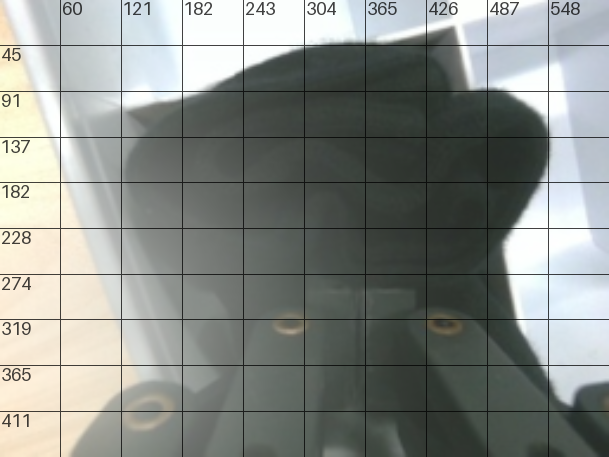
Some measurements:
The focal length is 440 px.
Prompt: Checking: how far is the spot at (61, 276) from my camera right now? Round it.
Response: 13 centimeters

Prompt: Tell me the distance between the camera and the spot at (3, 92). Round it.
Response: 12 centimeters

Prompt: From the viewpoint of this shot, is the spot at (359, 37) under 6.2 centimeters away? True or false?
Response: false

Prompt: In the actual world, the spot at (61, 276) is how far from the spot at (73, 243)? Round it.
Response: 1 centimeter

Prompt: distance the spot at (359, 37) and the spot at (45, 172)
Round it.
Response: 10 centimeters

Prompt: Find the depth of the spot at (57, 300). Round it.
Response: 13 centimeters

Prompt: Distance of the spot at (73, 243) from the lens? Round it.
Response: 13 centimeters

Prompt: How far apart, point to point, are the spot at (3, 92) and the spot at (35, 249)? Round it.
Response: 4 centimeters

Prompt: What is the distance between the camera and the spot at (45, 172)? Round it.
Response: 12 centimeters

